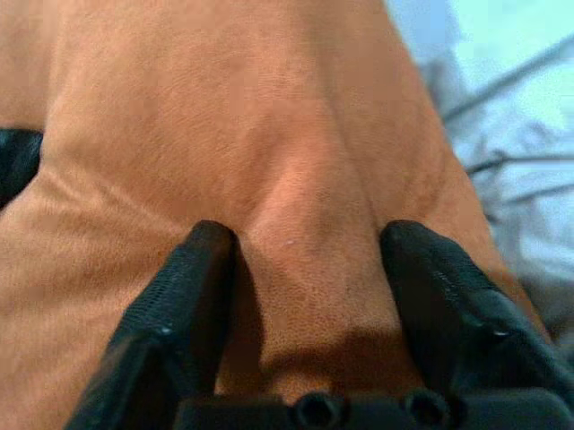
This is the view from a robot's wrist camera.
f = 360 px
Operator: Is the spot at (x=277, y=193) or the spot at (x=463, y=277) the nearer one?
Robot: The spot at (x=463, y=277).
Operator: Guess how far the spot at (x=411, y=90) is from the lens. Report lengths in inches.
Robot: 4.6 inches.
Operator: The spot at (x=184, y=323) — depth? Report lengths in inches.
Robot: 2.4 inches.
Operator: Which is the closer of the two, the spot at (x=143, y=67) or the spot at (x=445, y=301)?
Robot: The spot at (x=445, y=301).
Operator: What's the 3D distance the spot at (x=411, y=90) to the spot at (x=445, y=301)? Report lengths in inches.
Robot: 2.9 inches.
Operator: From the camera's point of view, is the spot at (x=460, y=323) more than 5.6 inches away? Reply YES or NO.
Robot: NO.
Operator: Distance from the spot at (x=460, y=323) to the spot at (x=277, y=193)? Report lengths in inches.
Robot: 1.9 inches.
